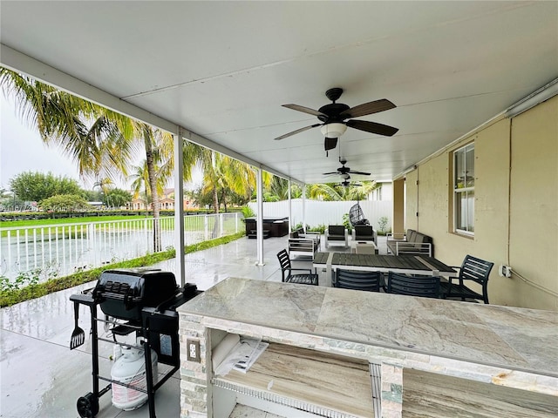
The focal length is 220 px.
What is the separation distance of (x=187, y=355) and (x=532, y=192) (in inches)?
145

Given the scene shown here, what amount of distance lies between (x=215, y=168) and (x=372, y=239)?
23.5 ft

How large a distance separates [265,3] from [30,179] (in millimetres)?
7047

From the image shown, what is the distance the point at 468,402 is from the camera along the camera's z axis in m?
1.00

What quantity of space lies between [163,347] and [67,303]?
9.74 feet

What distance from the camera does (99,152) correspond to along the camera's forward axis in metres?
4.93

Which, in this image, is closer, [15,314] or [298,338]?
[298,338]

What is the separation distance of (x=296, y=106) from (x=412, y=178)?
632 centimetres

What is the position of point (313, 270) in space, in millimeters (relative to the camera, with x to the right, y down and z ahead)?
(821, 1465, 5355)

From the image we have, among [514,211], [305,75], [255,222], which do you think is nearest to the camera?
[305,75]

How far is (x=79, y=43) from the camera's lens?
1592 mm

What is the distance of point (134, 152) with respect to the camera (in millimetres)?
5738

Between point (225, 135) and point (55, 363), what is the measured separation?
11.0ft

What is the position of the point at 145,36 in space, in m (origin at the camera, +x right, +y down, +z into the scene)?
(-0.90, -1.17, 1.52)

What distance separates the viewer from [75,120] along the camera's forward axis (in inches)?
171

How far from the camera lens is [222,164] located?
10602 mm

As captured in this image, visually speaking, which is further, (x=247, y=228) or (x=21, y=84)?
(x=247, y=228)

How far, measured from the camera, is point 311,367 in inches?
48.2

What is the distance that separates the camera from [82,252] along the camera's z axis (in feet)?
15.3

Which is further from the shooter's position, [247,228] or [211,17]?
[247,228]

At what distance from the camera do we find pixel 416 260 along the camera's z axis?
3533 mm

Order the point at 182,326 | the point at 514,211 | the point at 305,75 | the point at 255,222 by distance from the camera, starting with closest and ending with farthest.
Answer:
the point at 182,326, the point at 305,75, the point at 514,211, the point at 255,222

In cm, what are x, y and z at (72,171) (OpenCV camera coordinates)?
(-441, -81, 480)
